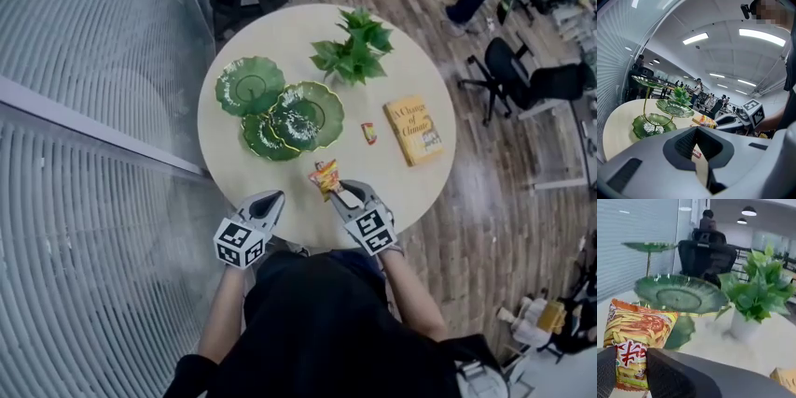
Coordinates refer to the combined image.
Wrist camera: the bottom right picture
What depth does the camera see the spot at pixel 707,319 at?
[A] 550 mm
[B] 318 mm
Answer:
A
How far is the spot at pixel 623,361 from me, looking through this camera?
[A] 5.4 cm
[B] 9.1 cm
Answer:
B
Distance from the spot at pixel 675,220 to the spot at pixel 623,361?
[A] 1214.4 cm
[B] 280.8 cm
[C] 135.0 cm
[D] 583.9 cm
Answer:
C
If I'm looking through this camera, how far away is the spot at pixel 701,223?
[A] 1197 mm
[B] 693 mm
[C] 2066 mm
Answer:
C
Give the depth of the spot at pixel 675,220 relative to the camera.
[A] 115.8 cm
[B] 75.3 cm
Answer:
A
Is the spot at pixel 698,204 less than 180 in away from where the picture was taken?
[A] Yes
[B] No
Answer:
A
